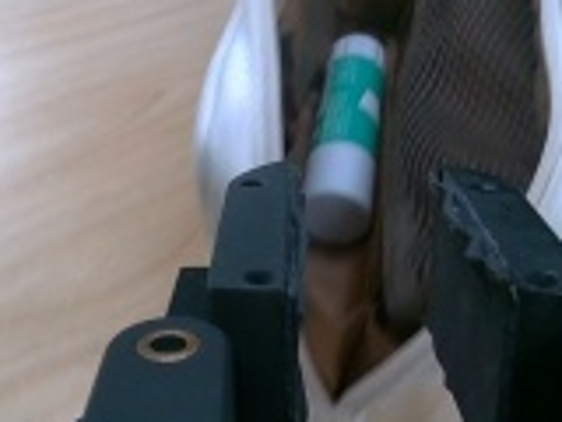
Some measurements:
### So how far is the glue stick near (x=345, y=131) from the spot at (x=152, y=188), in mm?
72 millimeters

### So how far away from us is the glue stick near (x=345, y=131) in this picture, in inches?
10.8 inches

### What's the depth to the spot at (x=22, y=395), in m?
0.213 meters

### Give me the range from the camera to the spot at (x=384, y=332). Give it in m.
0.190 meters

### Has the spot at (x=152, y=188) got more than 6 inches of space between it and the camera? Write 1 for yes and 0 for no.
1

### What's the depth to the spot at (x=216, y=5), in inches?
14.4 inches

